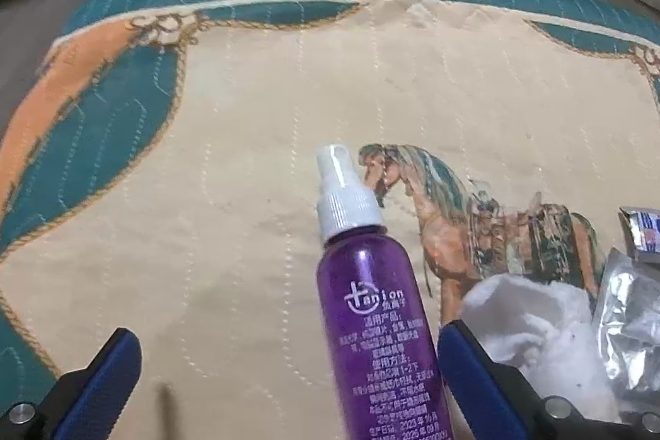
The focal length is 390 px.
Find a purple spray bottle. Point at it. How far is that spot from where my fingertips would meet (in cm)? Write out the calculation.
Where the fingertips would meet: pixel (291, 325), depth ≈ 13.1 cm
Purple spray bottle: pixel (372, 309), depth ≈ 11.1 cm
Ahead = object depth − fingertip depth = 11.1 − 13.1 = -2.0 cm
Right of the fingertips ≈ 2.4 cm
Down from the fingertips ≈ -1.0 cm
Distance = √(ahead² + right² + down²) = √((-2.0)² + 2.4² + (-1.0)²) = 3.3 cm
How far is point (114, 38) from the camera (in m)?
0.199
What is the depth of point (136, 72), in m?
0.189
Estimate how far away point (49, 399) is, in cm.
6.9
